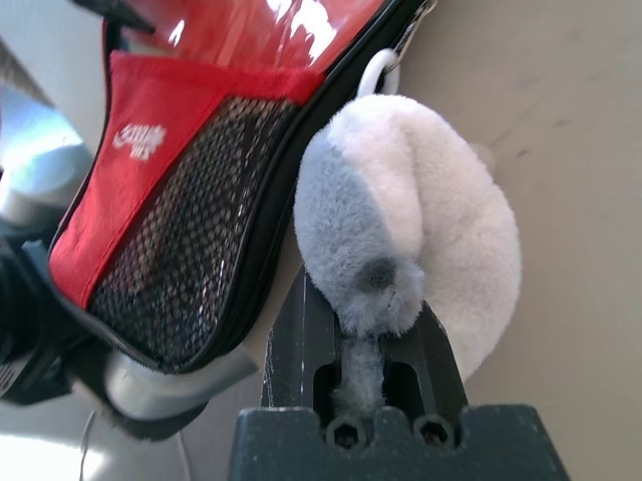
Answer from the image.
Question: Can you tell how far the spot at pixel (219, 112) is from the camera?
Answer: It's 15.8 centimetres away.

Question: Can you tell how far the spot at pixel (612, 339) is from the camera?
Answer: It's 11.8 centimetres away.

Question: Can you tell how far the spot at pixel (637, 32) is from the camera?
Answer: It's 12.6 centimetres away.

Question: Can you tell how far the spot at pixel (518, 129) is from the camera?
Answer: It's 13.6 centimetres away.

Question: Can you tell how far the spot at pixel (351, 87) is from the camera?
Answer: It's 14.5 centimetres away.

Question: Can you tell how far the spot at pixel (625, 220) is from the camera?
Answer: It's 12.0 centimetres away.

